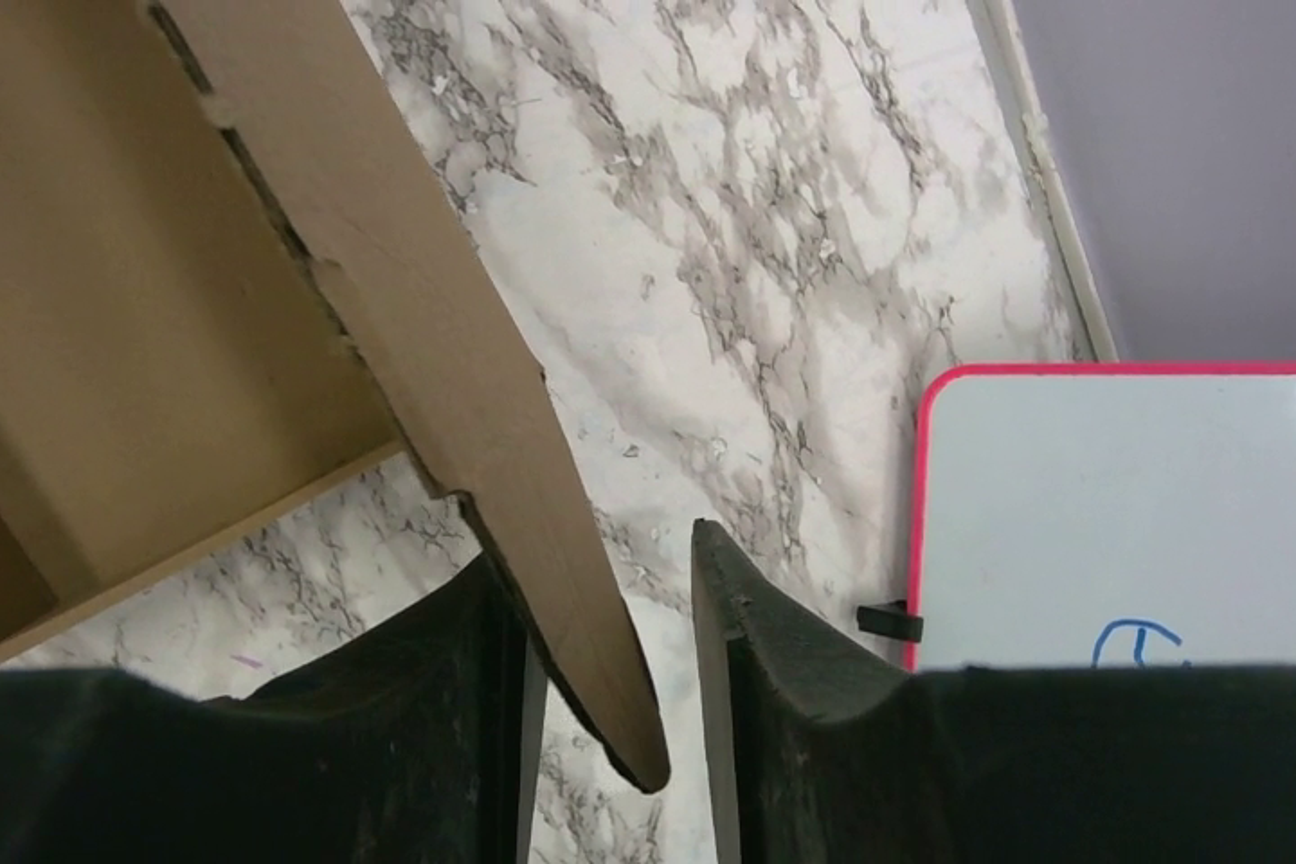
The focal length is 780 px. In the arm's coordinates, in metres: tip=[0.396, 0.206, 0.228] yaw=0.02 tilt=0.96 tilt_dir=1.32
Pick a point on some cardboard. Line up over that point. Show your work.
Cardboard: pixel (186, 283)
Going straight down, the gripper lands at: (468, 496)
Error right in the picture ≈ -0.110 m
Error up in the picture ≈ 0.086 m
Picture right, in the arm's axes = (cos(yaw), sin(yaw)) = (cos(0.02), sin(0.02)) = (1.000, 0.020)
Picture up, in the arm's axes = (-sin(yaw), cos(yaw)) = (-0.020, 1.000)
Move = error right × picture right + error up × picture up = -0.110 × (1.000, 0.020) + 0.086 × (-0.020, 1.000) = (-0.112, 0.084) m
New position = tip + move = (0.396, 0.206) + (-0.112, 0.084) = (0.284, 0.290) m
Distance to move = √((-0.112)² + 0.084²) = 0.140 m
Lined up to begin with (within 0.02 m)? 0.140 ≥ 0.02, so no
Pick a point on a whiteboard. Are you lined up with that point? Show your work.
Whiteboard: pixel (1161, 508)
Going straight down, the gripper lands at: (468, 496)
Error right in the picture ≈ 0.290 m
Error up in the picture ≈ -0.008 m
Picture right, in the arm's axes = (cos(yaw), sin(yaw)) = (cos(0.02), sin(0.02)) = (1.000, 0.020)
Picture up, in the arm's axes = (-sin(yaw), cos(yaw)) = (-0.020, 1.000)
Move = error right × picture right + error up × picture up = 0.290 × (1.000, 0.020) + (-0.008) × (-0.020, 1.000) = (0.290, -0.002) m
New position = tip + move = (0.396, 0.206) + (0.290, -0.002) = (0.686, 0.204) m
Distance to move = √(0.290² + (-0.002)²) = 0.290 m
Lined up (within 0.02 m)? 0.290 ≥ 0.02, so no
